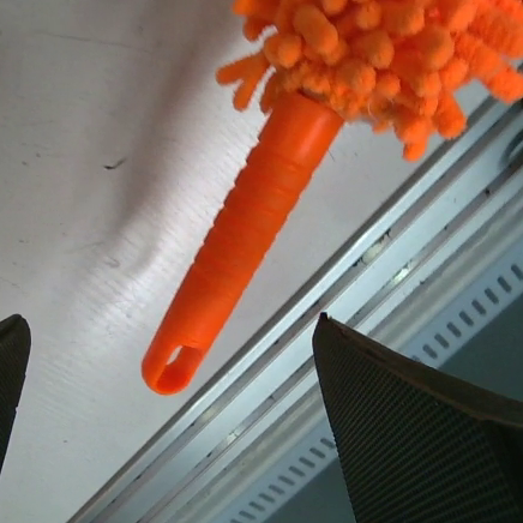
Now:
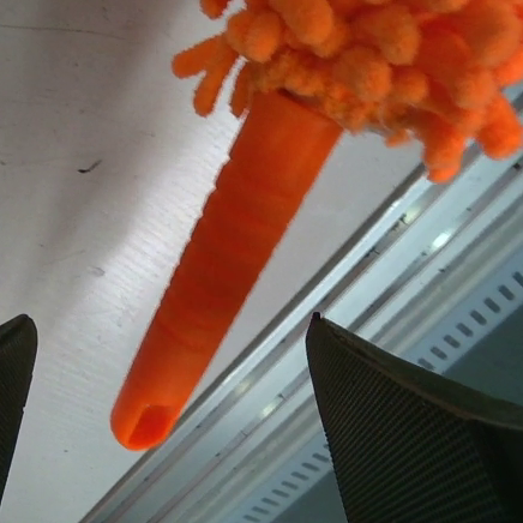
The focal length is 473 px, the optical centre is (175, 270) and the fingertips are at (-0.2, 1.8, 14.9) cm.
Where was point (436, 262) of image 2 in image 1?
[416, 275]
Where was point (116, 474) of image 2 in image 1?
[111, 469]
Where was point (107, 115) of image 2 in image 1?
[133, 119]
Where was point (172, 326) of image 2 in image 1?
[204, 275]
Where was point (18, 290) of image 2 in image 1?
[38, 276]
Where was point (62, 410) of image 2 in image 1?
[67, 399]
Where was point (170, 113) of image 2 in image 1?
[192, 122]
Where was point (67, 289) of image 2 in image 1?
[83, 278]
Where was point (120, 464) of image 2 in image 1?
[116, 458]
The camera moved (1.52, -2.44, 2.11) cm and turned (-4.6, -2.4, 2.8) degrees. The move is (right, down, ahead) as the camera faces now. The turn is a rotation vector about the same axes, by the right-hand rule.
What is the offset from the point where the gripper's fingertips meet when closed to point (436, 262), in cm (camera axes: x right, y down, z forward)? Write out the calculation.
In image 1: (416, 275)
Lens distortion: small
Without the rotation = (416, 275) rotated by (4.6, 2.4, -2.8) degrees = (441, 224)
Shift in y = 224 - 262 = -38 px
Pixels from centre = 224 - 270 = -46 px
Depth = (focal length * move down - pixels from centre * move ahead) / shift = (473 * (-2.44) - (-46) * 2.11) / (-38) = (-1154.12 - (-97.06)) / (-38) = -1057.06 / (-38) = 27.8 cm
Right of the camera ≈ 15.5 cm
Down from the camera ≈ -0.5 cm
From the fingertips = (right, down, depth) - fingertips = (15.5, -0.5, 27.8) - (-0.2, 1.8, 14.9) = (15.7, -2.3, 12.9) cm
Is that point where the fingertips would close? no
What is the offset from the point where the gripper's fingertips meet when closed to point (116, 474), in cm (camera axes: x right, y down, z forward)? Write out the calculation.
In image 1: (111, 469)
Lens distortion: small
Without the rotation = (111, 469) rotated by (4.6, 2.4, -2.8) degrees = (141, 427)
Shift in y = 427 - 474 = -47 px
Pixels from centre = 427 - 270 = 157 px
Depth = (focal length * move down - pixels from centre * move ahead) / shift = (473 * (-2.44) - 157 * 2.11) / (-47) = (-1154.12 - 331.27) / (-47) = -1485.39 / (-47) = 31.6 cm
Right of the camera = (x - centre x) * depth / focal length = (116 - 175) * 31.6 / 473 = -3.9 cm
Down from the camera = (y - centre y) * depth / focal length = (474 - 270) * 31.6 / 473 = 13.6 cm
From the fingertips = (right, down, depth) - fingertips = (-3.9, 13.6, 31.6) - (-0.2, 1.8, 14.9) = (-3.7, 11.8, 16.7) cm
Is that point where the fingertips would close? no
